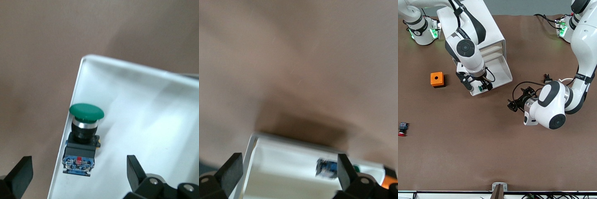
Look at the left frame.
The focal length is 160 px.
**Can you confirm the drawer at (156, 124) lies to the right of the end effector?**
Yes

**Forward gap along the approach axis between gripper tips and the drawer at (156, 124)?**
4.8 cm

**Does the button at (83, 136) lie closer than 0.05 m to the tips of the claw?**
Yes

